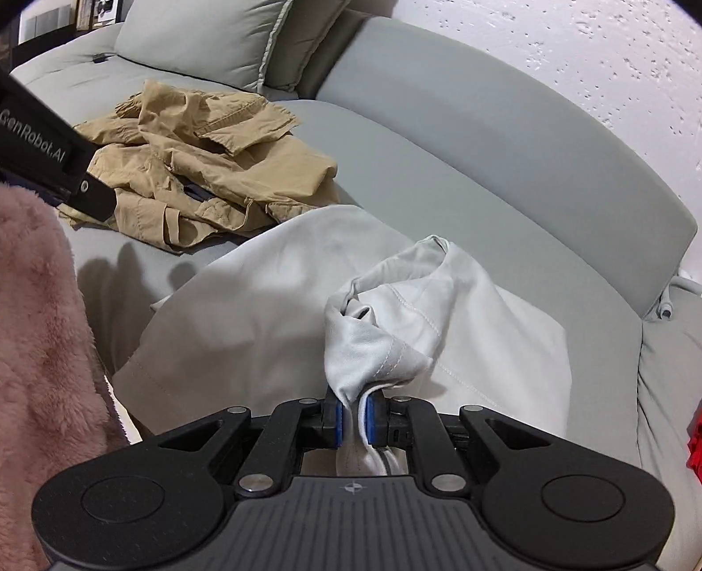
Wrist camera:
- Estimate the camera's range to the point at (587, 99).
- 0.497 metres
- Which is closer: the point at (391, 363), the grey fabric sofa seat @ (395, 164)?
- The point at (391, 363)
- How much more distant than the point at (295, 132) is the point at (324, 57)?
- 0.196 metres
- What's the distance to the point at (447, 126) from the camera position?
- 0.578 metres
